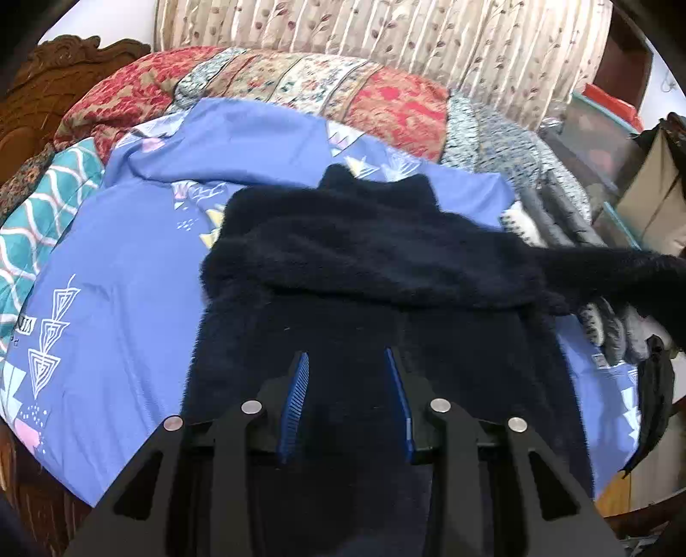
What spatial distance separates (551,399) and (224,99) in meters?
0.839

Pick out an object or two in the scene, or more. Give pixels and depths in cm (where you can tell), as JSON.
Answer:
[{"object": "red patterned quilt", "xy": [266, 86], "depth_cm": 45.8}, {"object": "blue patterned bedsheet", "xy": [115, 274]}, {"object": "carved wooden headboard", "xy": [51, 81]}, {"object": "beige curtain", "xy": [386, 34]}]

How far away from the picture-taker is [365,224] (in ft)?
1.096

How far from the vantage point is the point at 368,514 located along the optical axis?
16.1 centimetres

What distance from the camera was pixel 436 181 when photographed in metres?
0.497

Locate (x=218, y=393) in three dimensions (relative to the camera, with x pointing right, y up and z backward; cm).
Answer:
(-11.0, -8.9, -20.0)

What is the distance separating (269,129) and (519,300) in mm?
555

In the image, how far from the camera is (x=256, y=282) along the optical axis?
25.8cm

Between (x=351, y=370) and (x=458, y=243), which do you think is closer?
(x=351, y=370)

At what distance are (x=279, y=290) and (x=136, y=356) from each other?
19.8 cm

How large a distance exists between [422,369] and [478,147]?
1.809 ft

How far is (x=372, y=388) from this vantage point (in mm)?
233

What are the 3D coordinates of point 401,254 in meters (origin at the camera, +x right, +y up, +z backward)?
(0.070, 0.046, -0.317)

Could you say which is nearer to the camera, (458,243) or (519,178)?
(458,243)

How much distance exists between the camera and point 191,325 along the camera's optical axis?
275mm

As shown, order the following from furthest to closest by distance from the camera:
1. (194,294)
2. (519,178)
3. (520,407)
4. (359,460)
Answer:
(519,178) > (194,294) > (520,407) > (359,460)

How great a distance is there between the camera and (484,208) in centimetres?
49.0

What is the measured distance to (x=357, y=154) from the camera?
0.493 metres
